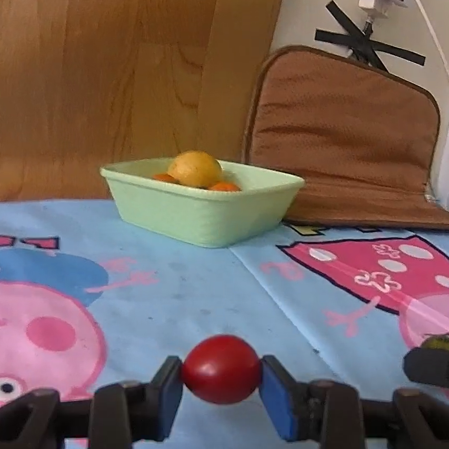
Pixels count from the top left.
* **the brown cushion at [343, 139] → the small red tomato at [221, 368] length (centimetres):** 52.0
* **the small red tomato est. width (centimetres):** 2.7
* **spatial distance the pale green bowl at [207, 221] to the yellow-orange fruit at [195, 167] (centimetres):** 12.7
* **farther target (the small red tomato, the pale green bowl):** pale green bowl
* **depth to the yellow-orange fruit (centimetres):** 42.6
